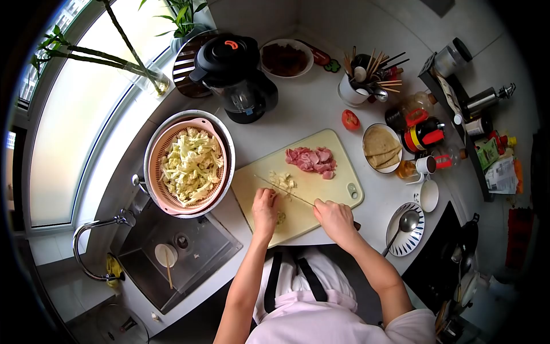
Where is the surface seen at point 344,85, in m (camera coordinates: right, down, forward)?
(0.237, -0.300, 0.517)

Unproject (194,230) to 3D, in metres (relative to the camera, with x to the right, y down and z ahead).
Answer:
(-0.392, 0.275, 0.765)

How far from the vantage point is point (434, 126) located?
15.67 inches

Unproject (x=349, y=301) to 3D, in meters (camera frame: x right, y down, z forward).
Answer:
(0.209, 0.359, 0.366)

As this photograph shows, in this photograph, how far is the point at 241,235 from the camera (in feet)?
1.893

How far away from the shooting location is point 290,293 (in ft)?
1.300

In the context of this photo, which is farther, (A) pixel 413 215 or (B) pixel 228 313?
(A) pixel 413 215

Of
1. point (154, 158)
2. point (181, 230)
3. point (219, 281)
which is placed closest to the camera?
point (154, 158)

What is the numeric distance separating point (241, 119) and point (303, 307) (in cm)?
56.5

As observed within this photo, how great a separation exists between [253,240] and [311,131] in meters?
0.384

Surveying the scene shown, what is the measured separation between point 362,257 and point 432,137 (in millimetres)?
472

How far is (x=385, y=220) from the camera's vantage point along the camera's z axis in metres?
0.567

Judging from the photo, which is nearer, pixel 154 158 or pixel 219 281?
pixel 154 158

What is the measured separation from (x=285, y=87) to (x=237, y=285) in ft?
2.076

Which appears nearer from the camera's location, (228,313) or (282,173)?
(228,313)

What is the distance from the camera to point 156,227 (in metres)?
0.767

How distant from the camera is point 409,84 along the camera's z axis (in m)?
0.424

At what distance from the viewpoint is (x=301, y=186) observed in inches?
21.96

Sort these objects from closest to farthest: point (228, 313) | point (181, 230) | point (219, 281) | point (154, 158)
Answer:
point (228, 313) → point (154, 158) → point (219, 281) → point (181, 230)

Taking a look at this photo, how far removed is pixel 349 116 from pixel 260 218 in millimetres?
426

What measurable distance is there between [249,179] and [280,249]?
0.312 m

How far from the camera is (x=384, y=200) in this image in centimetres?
56.4

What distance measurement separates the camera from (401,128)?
20.08 inches
